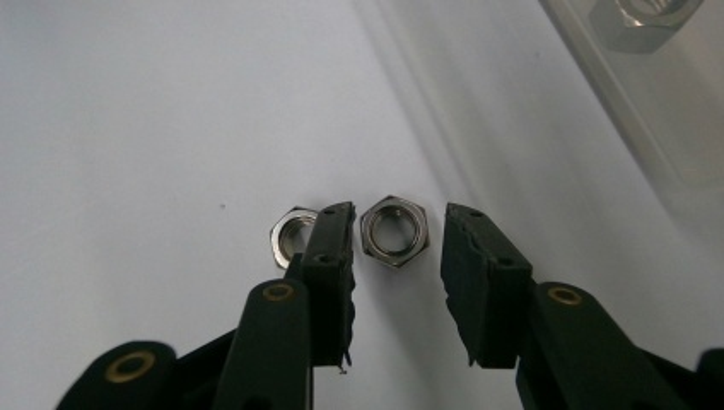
(1) Which one is closer to the lens, the spot at pixel (224,294) or the spot at pixel (190,41), in this image?
Solution: the spot at pixel (224,294)
(2) Which one is closer to the lens, the spot at pixel (487,328) or the nut near (644,17), in this image?
Solution: the spot at pixel (487,328)
(3) Which one is closer to the lens, the spot at pixel (79,29) or the spot at pixel (437,193), in this image?
Solution: the spot at pixel (437,193)
(4) Depth reading at the spot at pixel (274,23)? A rough figure will do.
Solution: 6 inches
(5) What's the z-distance of the spot at pixel (45,101) from the camera? A rough figure will do.
Solution: 6 inches
(6) How far is it from the nut near (644,17) over to the spot at pixel (224,294)? A rough figure will do.
Solution: 7 inches
